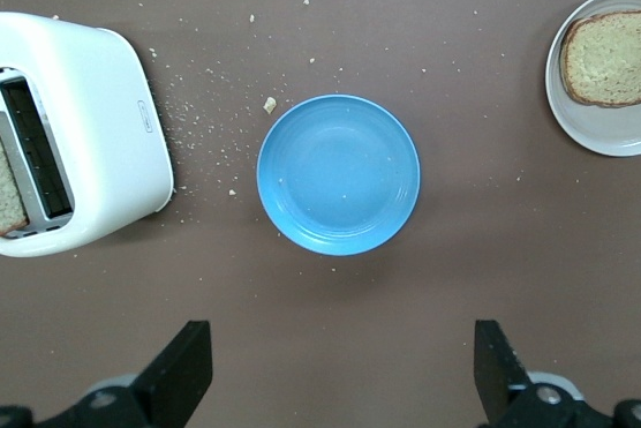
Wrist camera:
Which way across the photo must the white toaster be dragged so that it reaches the blue plate at <339, 166>? Answer right or left.
=> right
what vertical direction in the picture gets the gripper closer to the white toaster, down or up?
=> up
Hey, if I nudge the gripper 70 centimeters forward, are the fingertips going to end up past the blue plate at <339, 166>?
=> yes
